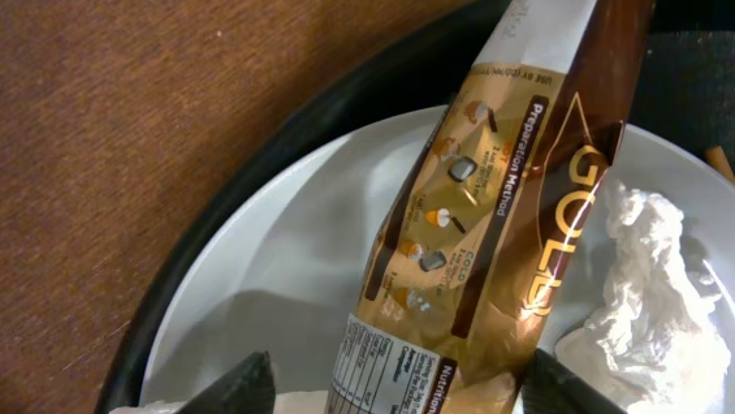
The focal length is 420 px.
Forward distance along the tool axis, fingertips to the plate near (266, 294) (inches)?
Roughly 1.2 in.

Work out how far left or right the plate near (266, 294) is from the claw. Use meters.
Left 0.039 m.

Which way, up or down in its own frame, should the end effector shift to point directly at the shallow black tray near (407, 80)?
Up.

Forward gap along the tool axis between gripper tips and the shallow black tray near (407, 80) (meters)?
Roughly 0.049 m.

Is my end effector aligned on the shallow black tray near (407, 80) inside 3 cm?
No.

